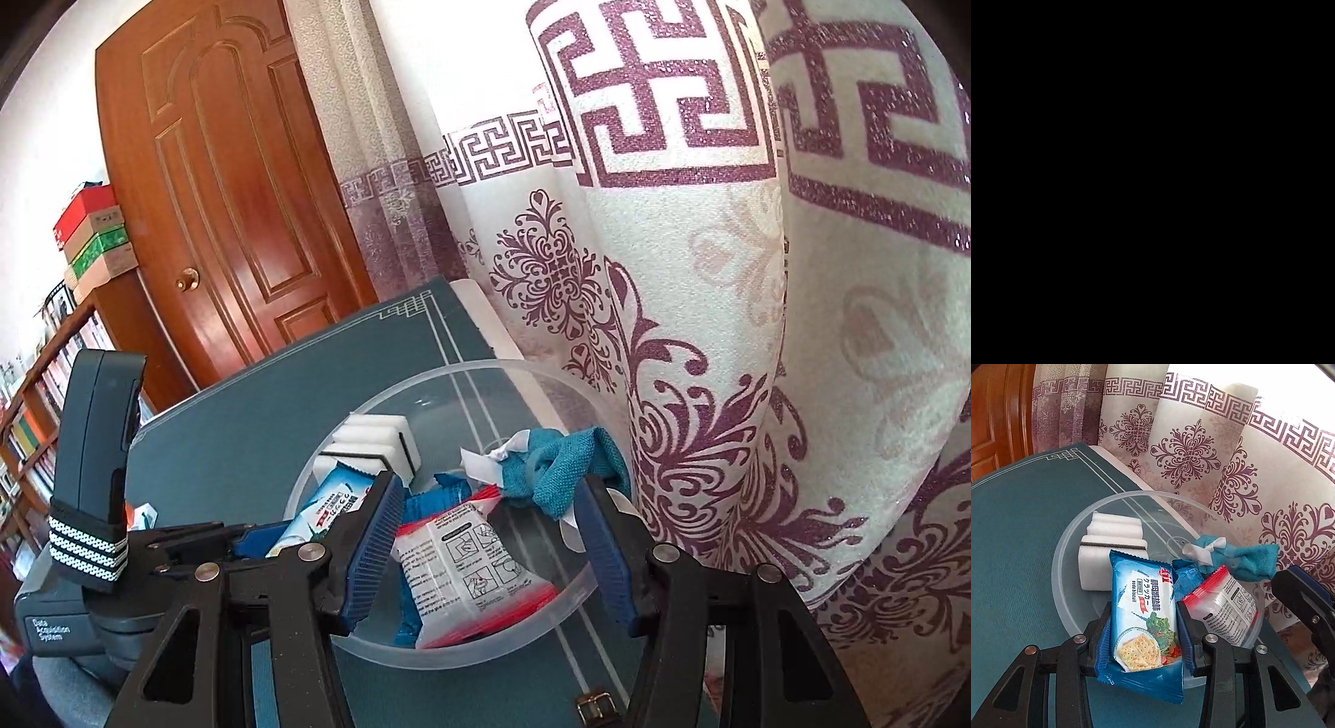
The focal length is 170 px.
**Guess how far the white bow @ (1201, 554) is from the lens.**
168 mm

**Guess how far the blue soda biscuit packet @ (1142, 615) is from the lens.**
100 mm

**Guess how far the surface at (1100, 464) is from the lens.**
320 mm

